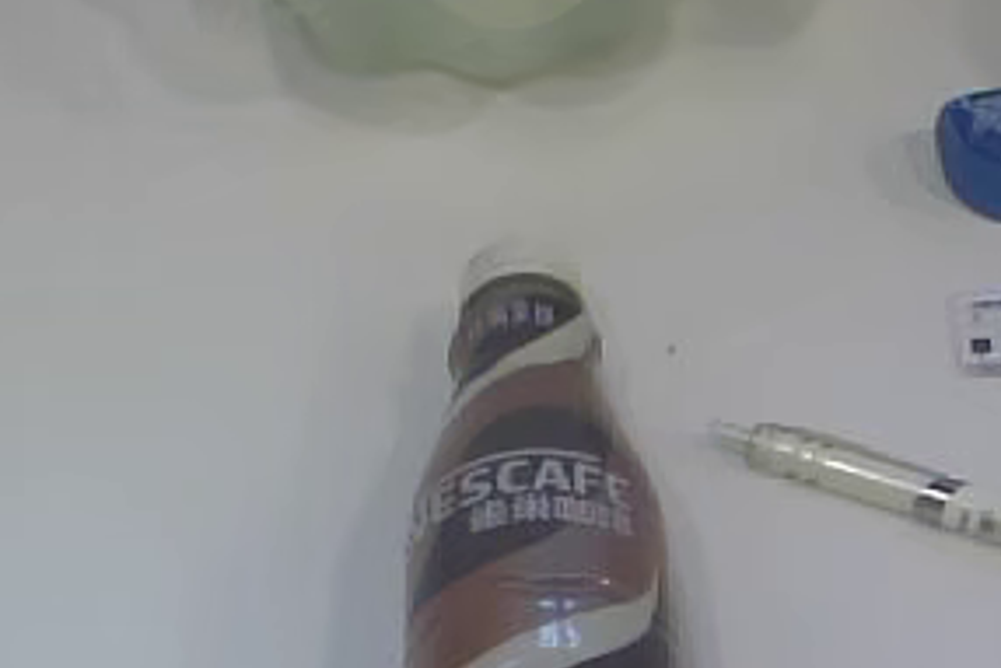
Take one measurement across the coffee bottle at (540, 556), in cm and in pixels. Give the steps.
Real size ~ 5.3 cm
Edges: (411, 556), (663, 556)
Apparent size = 663 - 411 = 252 px
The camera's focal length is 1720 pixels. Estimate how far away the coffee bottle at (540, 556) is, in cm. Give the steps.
Depth = focal length * real size / apparent size = 1720 * 5.3 / 252 = 36.2 cm
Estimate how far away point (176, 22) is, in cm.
56.3
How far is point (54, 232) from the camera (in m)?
0.505
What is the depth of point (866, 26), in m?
0.542
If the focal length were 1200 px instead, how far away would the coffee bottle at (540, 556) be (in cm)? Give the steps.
Depth = focal length * real size / apparent size = 1200 * 5.3 / 252 = 25.2 cm
